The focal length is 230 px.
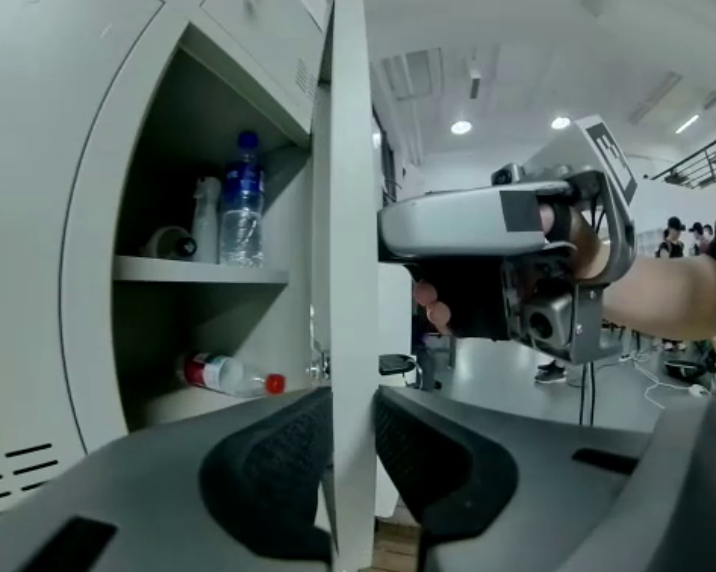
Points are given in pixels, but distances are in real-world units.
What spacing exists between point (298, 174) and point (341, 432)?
1.255 feet

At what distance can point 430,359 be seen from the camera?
166.2cm

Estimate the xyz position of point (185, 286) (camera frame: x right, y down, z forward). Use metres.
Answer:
(-0.401, 0.005, 0.458)

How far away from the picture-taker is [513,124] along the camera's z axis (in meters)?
3.839

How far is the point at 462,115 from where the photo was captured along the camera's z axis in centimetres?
424.5

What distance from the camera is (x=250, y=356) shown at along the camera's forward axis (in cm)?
39.1

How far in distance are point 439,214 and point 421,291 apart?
0.058 meters

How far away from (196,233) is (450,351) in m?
2.367

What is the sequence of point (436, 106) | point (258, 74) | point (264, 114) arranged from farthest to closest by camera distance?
point (436, 106), point (264, 114), point (258, 74)

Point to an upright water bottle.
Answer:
(242,203)

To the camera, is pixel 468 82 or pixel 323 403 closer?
pixel 323 403

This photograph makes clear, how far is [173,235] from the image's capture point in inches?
12.41

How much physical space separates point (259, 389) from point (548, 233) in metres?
0.405

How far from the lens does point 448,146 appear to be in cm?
542.5

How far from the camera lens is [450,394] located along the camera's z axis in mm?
1687

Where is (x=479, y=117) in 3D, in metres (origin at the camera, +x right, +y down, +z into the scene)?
(2.810, -3.860, 4.166)

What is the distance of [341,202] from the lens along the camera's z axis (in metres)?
0.098

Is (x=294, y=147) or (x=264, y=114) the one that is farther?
(x=294, y=147)
